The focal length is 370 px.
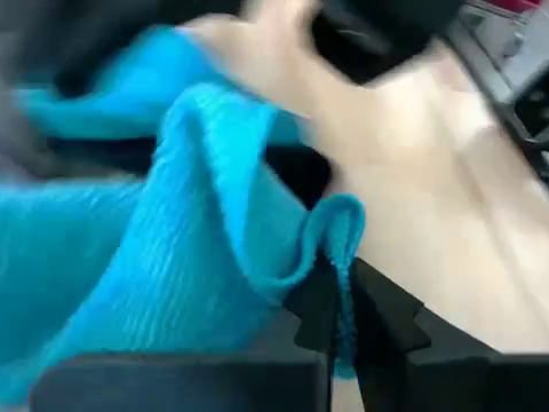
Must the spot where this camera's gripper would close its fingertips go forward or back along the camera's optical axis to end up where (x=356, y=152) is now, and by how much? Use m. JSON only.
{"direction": "forward", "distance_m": 0.108}

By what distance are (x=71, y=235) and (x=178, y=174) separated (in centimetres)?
3.9

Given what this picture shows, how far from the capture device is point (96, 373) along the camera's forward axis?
0.036 m

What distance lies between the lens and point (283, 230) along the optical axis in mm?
101

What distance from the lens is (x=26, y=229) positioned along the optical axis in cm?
10.9

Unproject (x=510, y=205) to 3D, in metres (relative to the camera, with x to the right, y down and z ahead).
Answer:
(0.160, 0.000, 0.236)

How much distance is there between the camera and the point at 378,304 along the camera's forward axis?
2.87 inches

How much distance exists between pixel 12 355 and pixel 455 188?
229 mm

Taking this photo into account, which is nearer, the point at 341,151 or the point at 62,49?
the point at 62,49

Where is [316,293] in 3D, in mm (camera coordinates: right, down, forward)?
(9, 19, 79)

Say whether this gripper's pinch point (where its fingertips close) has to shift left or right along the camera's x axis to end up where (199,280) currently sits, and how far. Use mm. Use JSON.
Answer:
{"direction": "left", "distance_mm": 38}

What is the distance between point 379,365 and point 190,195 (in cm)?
5.8

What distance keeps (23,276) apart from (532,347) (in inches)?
8.17

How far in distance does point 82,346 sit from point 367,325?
6.9cm

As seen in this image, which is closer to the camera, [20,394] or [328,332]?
[328,332]

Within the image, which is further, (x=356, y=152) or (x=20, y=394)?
(x=356, y=152)

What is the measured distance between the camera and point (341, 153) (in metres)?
0.210

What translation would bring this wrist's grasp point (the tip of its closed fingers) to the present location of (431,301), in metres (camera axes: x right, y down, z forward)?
(0.053, 0.024, 0.057)

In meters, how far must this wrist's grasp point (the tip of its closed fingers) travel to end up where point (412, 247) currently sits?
0.091

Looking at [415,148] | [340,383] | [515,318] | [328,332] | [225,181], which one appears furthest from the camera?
[415,148]

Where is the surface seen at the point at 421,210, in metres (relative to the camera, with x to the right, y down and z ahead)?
(0.083, 0.002, 0.203)

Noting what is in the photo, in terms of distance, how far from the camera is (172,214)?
0.094 meters

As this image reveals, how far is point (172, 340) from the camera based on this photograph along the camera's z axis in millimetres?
90

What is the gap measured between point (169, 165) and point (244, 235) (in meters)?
0.026

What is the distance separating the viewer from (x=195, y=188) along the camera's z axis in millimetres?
95

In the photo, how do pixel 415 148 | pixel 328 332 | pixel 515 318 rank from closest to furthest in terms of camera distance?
pixel 328 332 < pixel 515 318 < pixel 415 148

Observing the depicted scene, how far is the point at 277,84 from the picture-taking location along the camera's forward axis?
0.758 ft
